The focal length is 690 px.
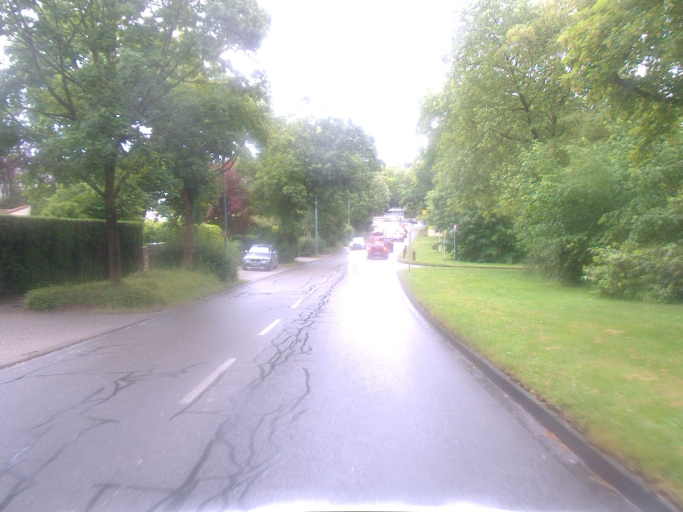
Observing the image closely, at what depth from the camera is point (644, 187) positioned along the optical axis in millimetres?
20713

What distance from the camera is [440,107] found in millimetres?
37948

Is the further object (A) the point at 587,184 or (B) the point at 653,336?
(A) the point at 587,184

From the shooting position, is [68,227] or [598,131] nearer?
[68,227]

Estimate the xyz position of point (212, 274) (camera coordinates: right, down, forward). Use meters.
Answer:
(-5.19, 0.72, 27.86)

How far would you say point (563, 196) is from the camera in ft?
72.8

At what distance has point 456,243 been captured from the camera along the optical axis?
191 feet

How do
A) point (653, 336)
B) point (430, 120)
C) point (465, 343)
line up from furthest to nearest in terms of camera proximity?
point (430, 120) → point (465, 343) → point (653, 336)

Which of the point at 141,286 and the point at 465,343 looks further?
the point at 141,286

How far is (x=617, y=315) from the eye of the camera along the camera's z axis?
13.6 m

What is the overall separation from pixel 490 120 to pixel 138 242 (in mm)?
18984

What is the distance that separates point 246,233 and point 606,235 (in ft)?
110

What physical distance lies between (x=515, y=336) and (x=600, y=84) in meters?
7.97

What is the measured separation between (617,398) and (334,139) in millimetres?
46246

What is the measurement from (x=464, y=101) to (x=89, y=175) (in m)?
22.5

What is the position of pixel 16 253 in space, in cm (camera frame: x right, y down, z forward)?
(-1002, -7, 2147)

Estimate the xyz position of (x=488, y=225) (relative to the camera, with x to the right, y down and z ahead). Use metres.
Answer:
(12.06, -2.42, 56.31)

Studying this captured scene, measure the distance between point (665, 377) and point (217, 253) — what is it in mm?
23107

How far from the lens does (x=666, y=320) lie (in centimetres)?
1244

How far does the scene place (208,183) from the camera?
2725 centimetres

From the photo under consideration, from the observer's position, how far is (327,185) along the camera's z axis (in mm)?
49122

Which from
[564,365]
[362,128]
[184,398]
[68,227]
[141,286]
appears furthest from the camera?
[362,128]

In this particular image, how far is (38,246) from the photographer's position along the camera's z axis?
22499 millimetres
